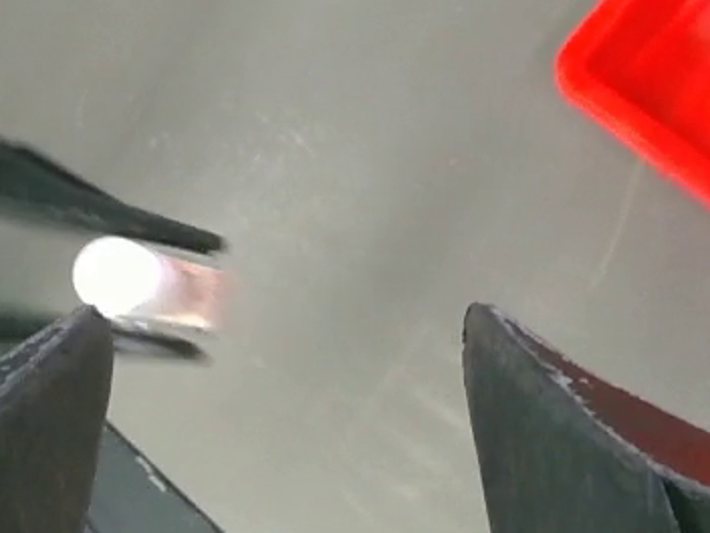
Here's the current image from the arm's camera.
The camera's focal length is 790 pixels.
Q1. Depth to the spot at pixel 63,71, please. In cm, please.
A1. Approx. 59.0 cm

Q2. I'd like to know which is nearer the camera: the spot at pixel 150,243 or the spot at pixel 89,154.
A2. The spot at pixel 150,243

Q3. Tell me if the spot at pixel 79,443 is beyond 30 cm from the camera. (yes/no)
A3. No

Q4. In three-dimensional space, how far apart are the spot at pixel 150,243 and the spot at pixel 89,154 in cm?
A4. Approx. 41.5 cm

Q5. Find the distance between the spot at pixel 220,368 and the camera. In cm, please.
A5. Approx. 53.1 cm

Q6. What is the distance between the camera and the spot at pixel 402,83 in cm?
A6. Approx. 51.0 cm

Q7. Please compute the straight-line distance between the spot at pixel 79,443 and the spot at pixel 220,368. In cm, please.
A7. Approx. 41.3 cm

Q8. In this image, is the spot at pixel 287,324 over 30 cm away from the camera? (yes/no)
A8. Yes

